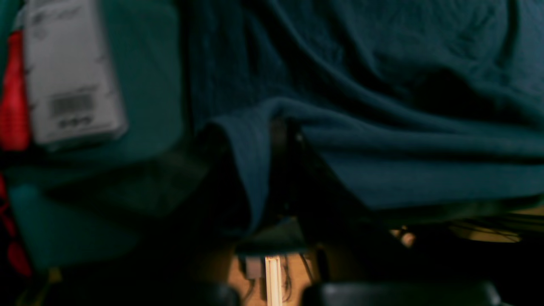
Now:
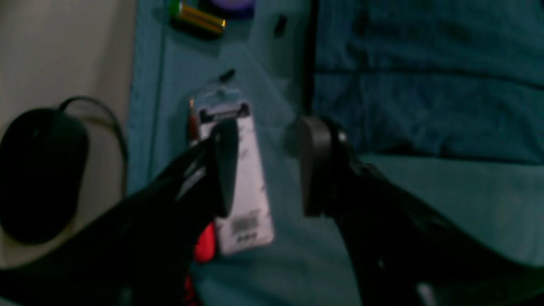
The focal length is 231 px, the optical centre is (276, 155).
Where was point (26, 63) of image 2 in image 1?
out of view
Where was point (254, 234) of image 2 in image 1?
[87, 118]
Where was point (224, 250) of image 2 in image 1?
[40, 139]
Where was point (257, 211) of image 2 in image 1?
[93, 87]
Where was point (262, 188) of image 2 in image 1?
[100, 59]
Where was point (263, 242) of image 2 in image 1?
[104, 129]
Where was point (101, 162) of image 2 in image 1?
out of view
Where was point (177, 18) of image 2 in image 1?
out of view
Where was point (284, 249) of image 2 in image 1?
[143, 147]
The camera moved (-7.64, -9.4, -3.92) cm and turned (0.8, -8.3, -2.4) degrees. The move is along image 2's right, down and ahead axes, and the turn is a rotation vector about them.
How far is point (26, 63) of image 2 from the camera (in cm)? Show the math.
In image 1: out of view, so can't triangulate
Estimated depth: about 20.6 cm
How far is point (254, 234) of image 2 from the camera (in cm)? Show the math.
In image 1: (87, 118)
Lens distortion: small
Corrected for the turn = (87, 118) rotated by (-0.8, 8.3, 2.4) degrees = (139, 118)
Parallax in y = 118 - 234 = -116 px
Pixels from centre = 118 - 155 = -37 px
Depth = (focal length * move down - pixels from centre * move ahead) / parallax = (231 * (-9.4) - (-37) * (-3.92)) / (-116) = (-2171.4 - 145.04) / (-116) = -2316.44 / (-116) = 20.0 cm
